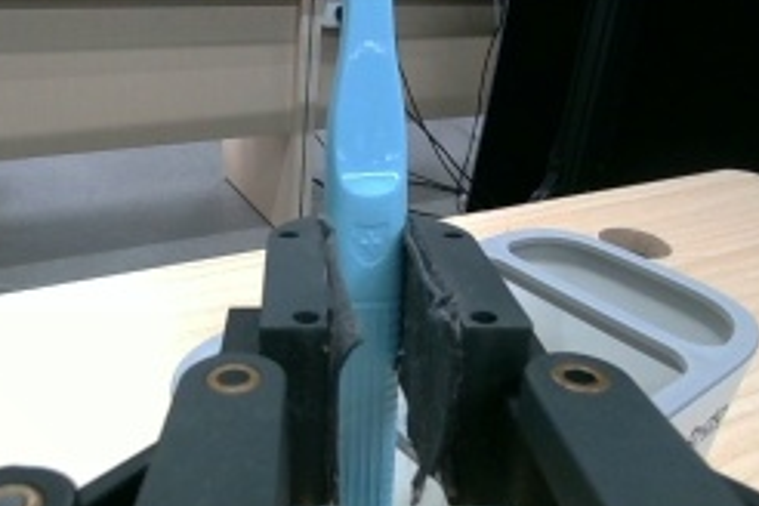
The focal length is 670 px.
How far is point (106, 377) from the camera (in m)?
0.315
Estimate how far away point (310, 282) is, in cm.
8.5
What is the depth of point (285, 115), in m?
1.613
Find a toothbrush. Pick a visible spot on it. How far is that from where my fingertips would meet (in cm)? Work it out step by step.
Where the fingertips would meet: at (372, 263), depth ≈ 11.2 cm
Toothbrush: at (362, 165), depth ≈ 9.5 cm
Forward = object depth - fingertip depth = 9.5 - 11.2 = -1.7 cm
Right of the fingertips ≈ -0.3 cm
Down from the fingertips ≈ -1.5 cm
Straight-line distance = √(forward² + right² + down²) = √((-1.7)² + (-0.3)² + (-1.5)²) = 2.3 cm
